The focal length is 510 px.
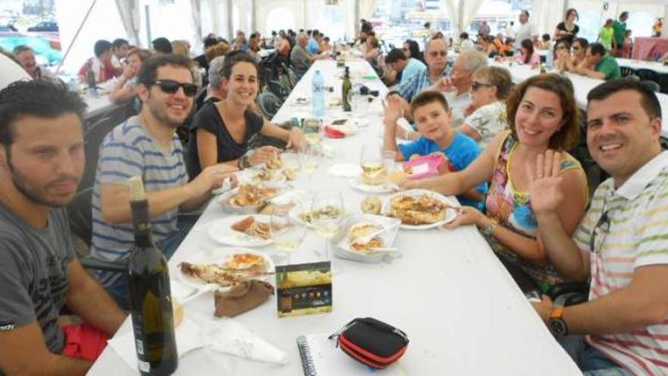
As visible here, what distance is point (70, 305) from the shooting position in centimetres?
170

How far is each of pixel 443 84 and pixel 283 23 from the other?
17260mm

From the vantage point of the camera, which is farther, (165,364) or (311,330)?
(311,330)

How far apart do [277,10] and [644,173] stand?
20.4 meters

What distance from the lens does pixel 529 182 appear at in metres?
2.01

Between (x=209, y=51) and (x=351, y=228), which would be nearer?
(x=351, y=228)

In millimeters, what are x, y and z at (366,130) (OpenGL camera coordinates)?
(233, 417, -3713)

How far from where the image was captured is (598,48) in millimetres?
7293

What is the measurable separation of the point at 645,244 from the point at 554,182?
0.46 metres

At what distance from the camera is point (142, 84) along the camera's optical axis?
222 centimetres

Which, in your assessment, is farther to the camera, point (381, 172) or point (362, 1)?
point (362, 1)

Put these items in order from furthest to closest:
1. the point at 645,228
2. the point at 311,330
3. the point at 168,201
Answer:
the point at 168,201 > the point at 645,228 > the point at 311,330

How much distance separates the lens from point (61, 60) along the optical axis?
303 inches

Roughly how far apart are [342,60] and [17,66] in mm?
7363

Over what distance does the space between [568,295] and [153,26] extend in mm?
11999

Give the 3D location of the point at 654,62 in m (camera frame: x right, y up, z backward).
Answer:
(6.02, 2.35, -9.63)

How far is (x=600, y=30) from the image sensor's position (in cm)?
1398

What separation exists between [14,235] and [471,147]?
224cm

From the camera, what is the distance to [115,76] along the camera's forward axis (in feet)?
24.2

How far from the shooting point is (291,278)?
1.28m

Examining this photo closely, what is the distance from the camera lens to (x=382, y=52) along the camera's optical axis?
1250cm

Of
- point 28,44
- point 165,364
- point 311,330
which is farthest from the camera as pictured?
point 28,44

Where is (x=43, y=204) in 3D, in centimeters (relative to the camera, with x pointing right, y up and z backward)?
(-80, -5, -141)
